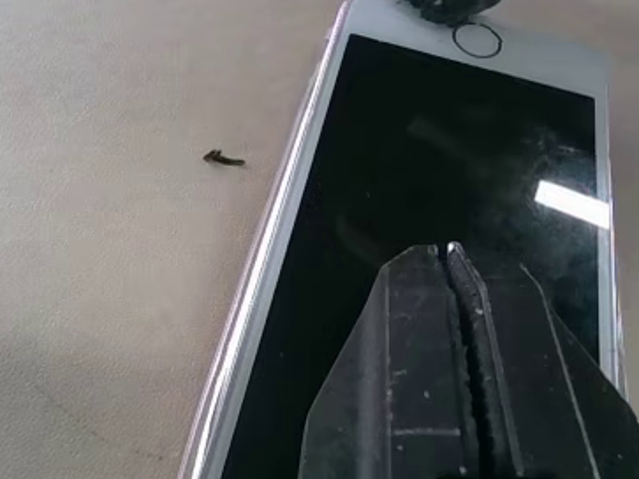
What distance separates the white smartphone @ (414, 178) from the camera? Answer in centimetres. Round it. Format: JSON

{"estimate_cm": 12}

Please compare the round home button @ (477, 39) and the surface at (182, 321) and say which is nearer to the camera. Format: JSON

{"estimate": "surface at (182, 321)"}

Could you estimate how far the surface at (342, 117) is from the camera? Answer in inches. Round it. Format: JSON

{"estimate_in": 5}

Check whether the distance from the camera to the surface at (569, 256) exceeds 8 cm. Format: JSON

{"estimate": true}

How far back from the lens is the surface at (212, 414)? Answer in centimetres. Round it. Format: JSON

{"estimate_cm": 10}

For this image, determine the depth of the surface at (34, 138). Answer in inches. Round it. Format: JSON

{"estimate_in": 5}

